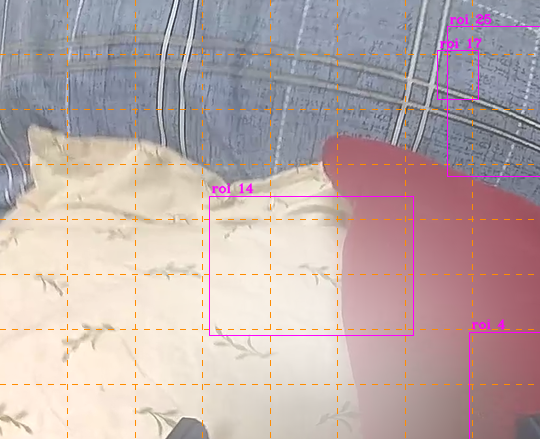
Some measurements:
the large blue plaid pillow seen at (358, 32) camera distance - 22.6 centimetres
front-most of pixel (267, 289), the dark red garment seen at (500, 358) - the dark red garment seen at (500, 358)
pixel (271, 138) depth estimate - 25.0 centimetres
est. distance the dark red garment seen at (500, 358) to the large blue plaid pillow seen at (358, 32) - 20.1 centimetres
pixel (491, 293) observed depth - 12.6 centimetres
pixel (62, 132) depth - 24.1 centimetres
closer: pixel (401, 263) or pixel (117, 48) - pixel (401, 263)
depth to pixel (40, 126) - 23.9 centimetres
